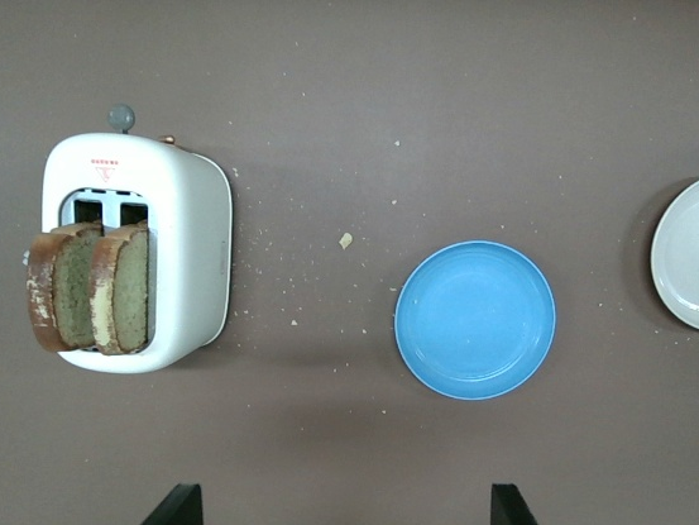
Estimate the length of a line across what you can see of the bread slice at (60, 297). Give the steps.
True span ≈ 10.3 cm
Opposite edges: (57, 351), (66, 225)
Span in the image = √((66 − 57)² + (351 − 225)²) = 126 px
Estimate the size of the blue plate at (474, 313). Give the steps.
True span ≈ 19.9 cm
Opposite edges: (418, 377), (532, 263)
Span in the image = √((532 − 418)² + (377 − 263)²) = 161 px
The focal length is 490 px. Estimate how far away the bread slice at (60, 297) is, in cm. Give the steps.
Distance = focal length × true span ÷ span in the image = 490 × 10.3 ÷ 126 = 40.1 cm
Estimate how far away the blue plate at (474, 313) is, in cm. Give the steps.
Distance = focal length × true span ÷ span in the image = 490 × 19.9 ÷ 161 = 60.6 cm
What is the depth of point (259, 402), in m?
0.637
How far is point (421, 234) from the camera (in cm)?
60.7
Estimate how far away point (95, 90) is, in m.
0.572
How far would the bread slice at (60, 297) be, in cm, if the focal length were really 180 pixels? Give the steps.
Distance = focal length × true span ÷ span in the image = 180 × 10.3 ÷ 126 = 14.7 cm
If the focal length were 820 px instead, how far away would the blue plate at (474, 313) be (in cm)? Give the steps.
Distance = focal length × true span ÷ span in the image = 820 × 19.9 ÷ 161 = 101.4 cm
